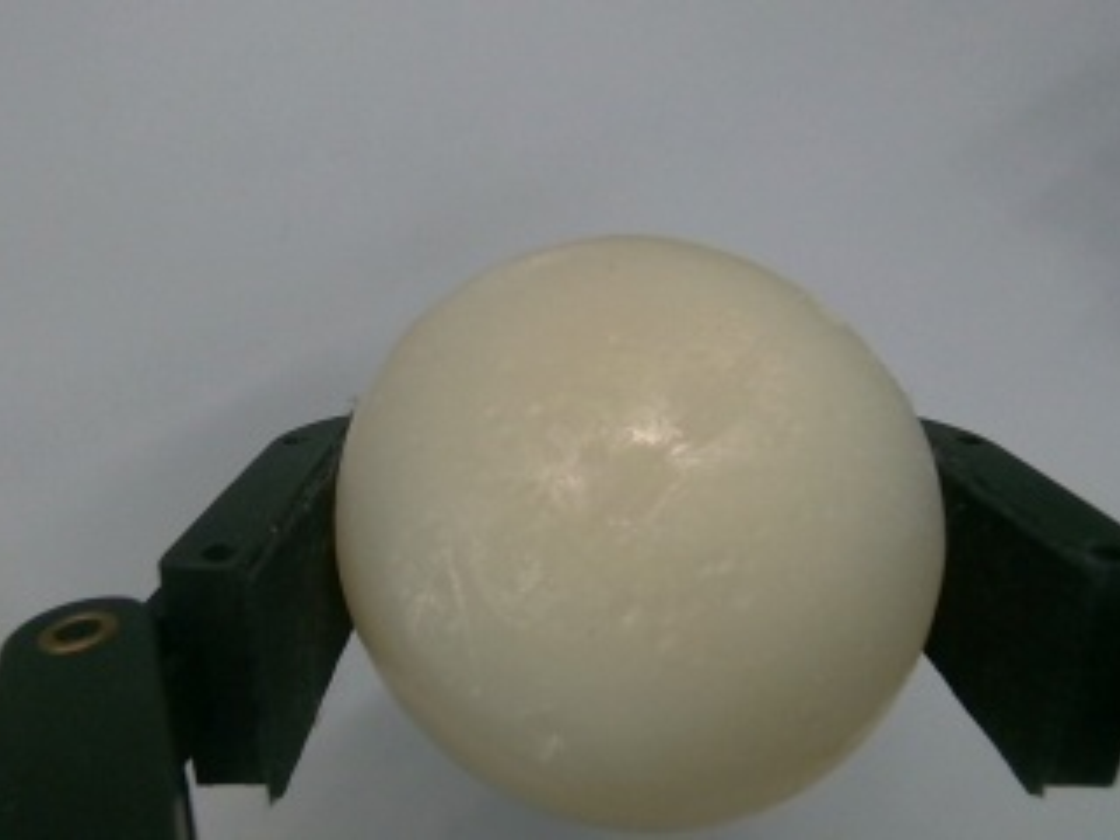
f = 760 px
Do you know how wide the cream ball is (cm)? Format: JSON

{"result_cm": 6.1}

